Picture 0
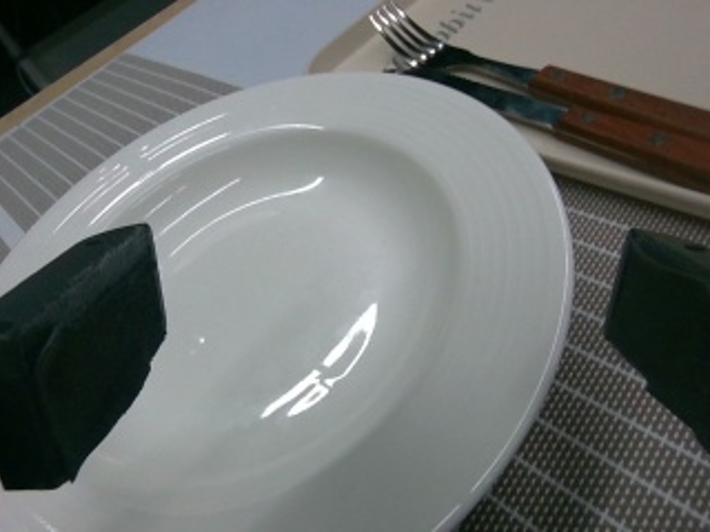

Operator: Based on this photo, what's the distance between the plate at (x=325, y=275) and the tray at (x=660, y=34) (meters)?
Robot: Looks like 0.193 metres.
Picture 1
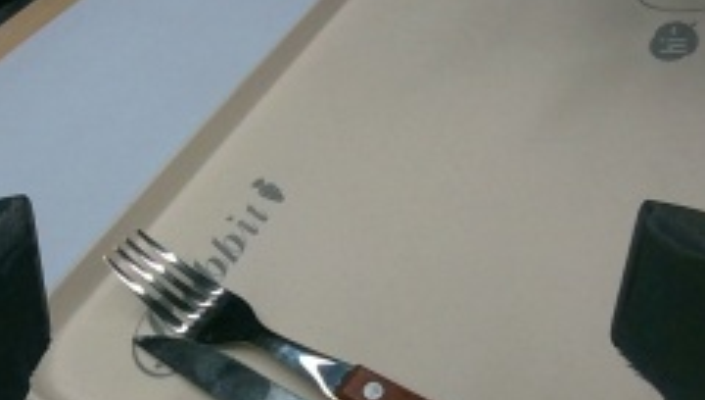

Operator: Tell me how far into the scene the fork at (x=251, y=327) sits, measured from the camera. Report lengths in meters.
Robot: Close to 0.218 metres.
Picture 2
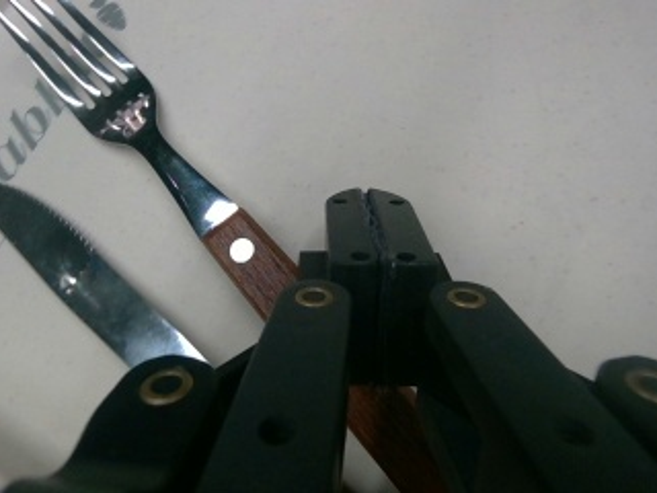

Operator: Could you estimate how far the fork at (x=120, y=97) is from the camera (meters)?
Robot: 0.140 metres, roughly.
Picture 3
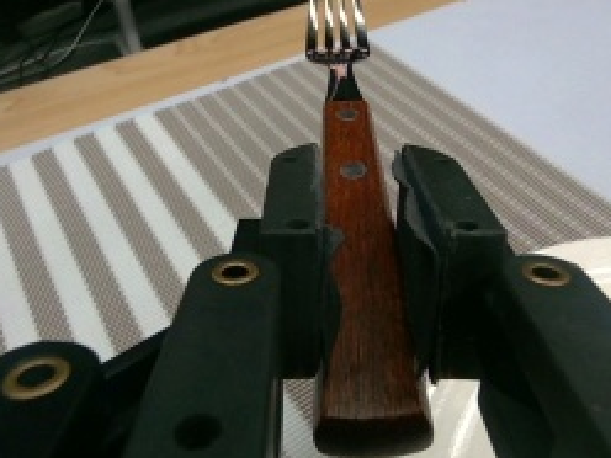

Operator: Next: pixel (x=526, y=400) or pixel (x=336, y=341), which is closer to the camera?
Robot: Pixel (x=526, y=400) is closer to the camera.
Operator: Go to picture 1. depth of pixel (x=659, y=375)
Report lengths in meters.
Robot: 0.087 metres, roughly.
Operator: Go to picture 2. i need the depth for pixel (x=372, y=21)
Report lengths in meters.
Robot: The depth is 0.136 metres.
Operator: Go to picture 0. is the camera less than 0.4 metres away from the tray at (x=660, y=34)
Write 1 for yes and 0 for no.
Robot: 1
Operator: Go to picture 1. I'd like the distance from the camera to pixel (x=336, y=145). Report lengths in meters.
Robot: It's 0.295 metres away.
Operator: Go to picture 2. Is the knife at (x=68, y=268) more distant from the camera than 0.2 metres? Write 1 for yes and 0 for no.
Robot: 0
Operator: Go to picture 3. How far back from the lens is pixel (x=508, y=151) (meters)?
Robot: I'd say 0.273 metres.
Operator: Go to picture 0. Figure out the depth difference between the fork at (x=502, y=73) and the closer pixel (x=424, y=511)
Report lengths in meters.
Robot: 0.128 metres behind.
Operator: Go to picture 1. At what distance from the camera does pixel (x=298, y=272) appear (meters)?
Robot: About 0.240 metres.
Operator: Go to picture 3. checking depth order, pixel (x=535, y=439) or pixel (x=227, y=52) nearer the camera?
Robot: Pixel (x=535, y=439) is closer.
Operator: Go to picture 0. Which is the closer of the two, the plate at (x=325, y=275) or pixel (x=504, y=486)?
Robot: I'd say pixel (x=504, y=486).
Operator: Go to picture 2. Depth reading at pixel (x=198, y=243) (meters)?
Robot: Close to 0.120 metres.
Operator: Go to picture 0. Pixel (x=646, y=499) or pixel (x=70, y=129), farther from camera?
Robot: Pixel (x=70, y=129), by depth.
